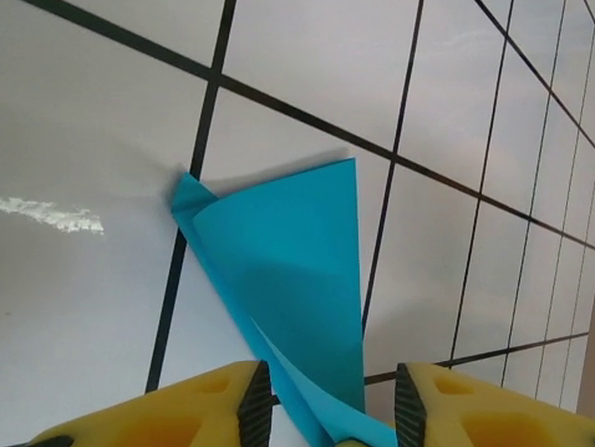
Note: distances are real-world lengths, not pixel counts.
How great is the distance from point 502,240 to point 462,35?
5.71 inches

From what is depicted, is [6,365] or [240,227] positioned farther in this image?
[240,227]

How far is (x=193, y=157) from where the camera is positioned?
14.0cm

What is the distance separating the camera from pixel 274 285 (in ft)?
0.557

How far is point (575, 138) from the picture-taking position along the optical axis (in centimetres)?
43.1

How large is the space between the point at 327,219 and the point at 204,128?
6.3 centimetres

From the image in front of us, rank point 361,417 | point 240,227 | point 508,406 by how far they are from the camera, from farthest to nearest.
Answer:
1. point 361,417
2. point 240,227
3. point 508,406

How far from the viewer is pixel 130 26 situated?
0.121 metres

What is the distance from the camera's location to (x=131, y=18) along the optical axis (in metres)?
0.121

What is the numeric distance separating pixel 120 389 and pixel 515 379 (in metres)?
0.344

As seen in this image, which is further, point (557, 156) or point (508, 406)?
point (557, 156)

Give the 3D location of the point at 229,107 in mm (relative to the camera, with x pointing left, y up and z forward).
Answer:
(20, 34, 147)

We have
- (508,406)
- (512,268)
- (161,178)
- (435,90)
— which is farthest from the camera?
(512,268)

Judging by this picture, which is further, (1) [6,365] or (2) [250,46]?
(2) [250,46]

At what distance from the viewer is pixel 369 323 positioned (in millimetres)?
217

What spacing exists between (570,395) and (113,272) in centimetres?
57.4

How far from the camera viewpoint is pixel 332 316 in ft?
0.638

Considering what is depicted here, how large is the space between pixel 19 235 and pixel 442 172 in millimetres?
196

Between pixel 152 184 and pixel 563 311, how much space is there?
0.465 meters

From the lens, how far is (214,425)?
0.229ft

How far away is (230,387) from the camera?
8.1 centimetres

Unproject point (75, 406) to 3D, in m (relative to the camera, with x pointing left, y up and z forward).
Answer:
(0.055, -0.045, 0.125)

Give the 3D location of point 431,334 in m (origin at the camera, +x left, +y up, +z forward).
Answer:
(-0.072, -0.060, 0.263)
